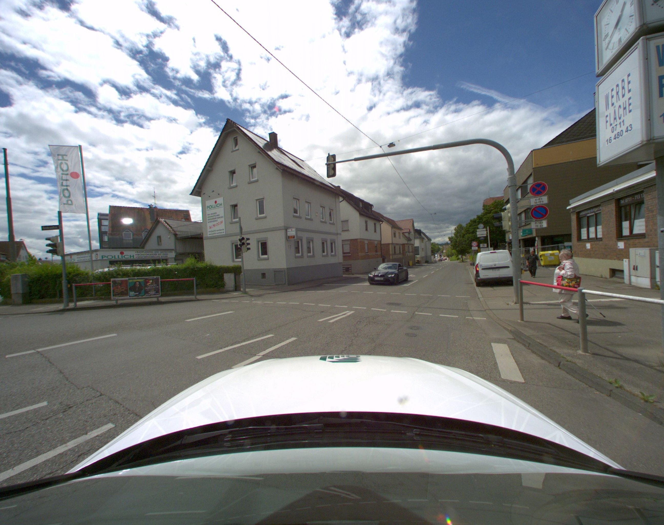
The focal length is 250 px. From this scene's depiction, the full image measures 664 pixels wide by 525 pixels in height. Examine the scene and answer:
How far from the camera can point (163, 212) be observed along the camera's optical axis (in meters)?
47.9

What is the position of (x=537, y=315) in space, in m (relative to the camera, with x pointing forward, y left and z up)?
(6.02, -4.87, -1.31)

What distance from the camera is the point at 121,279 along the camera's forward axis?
11261 mm

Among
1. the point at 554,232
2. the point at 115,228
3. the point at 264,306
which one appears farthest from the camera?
the point at 115,228

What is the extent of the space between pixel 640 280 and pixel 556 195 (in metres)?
17.1

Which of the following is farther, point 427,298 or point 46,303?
point 46,303

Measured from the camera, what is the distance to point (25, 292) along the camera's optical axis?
1298 centimetres

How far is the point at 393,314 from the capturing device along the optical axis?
7055mm

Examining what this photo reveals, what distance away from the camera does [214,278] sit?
46.9 feet

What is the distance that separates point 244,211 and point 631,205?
22140mm

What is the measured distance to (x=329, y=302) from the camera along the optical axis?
9384mm

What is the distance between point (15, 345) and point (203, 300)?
682cm

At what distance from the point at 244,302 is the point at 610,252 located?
56.2ft

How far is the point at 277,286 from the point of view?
58.1ft

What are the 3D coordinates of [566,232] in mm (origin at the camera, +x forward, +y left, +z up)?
(22227, -20517, 2556)

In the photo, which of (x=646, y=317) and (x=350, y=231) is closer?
(x=646, y=317)

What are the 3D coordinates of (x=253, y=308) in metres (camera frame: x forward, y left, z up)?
(8.82, 2.95, -1.65)

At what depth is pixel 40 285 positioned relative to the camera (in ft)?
42.7

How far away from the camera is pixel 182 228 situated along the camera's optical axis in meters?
23.3

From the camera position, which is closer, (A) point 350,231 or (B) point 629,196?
(B) point 629,196

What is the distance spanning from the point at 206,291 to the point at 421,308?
11.8 meters

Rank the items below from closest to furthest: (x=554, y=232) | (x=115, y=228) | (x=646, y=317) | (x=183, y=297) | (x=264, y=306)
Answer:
(x=646, y=317), (x=264, y=306), (x=183, y=297), (x=554, y=232), (x=115, y=228)

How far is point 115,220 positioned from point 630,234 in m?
59.2
